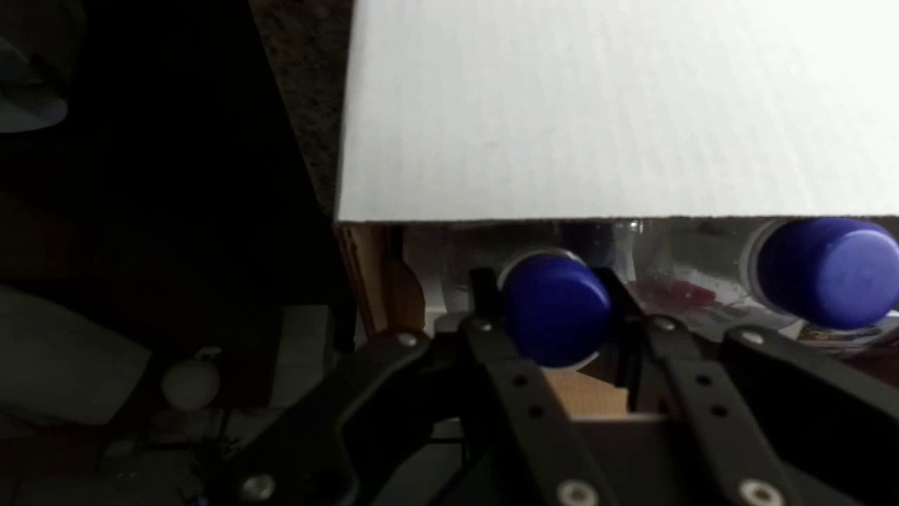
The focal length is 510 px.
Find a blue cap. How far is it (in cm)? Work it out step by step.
Position in the image: (829, 257)
Endpoints: (827, 218), (827, 327)
Size in the image = 327 - 218 = 109 px
Actual size ≈ 3.0 cm
Depth = focal length * actual size / size in the image = 510 * 3.0 / 109 = 14.0 cm
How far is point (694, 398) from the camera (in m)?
0.093
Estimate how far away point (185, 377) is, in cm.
267.0
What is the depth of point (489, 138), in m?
0.157
